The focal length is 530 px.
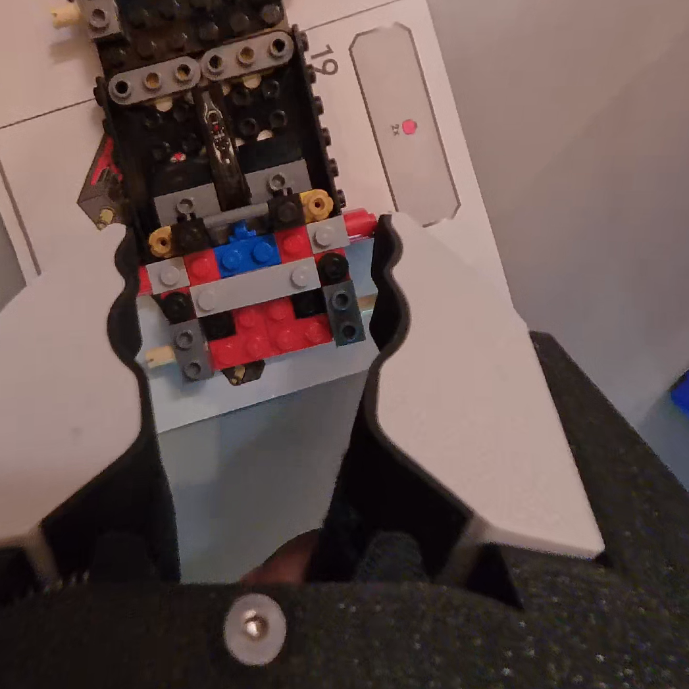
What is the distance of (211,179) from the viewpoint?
13.0 centimetres

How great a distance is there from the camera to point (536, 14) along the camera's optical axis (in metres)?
0.14

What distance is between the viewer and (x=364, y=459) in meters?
0.08

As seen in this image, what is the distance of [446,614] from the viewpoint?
2.26 inches

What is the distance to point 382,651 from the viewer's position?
0.05m

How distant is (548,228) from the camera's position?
0.16 meters

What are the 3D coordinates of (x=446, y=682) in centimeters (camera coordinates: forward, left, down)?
(5.3, -0.8, 2.8)

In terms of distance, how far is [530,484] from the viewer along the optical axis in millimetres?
74

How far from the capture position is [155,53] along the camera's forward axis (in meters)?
0.12

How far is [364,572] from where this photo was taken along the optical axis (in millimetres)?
63
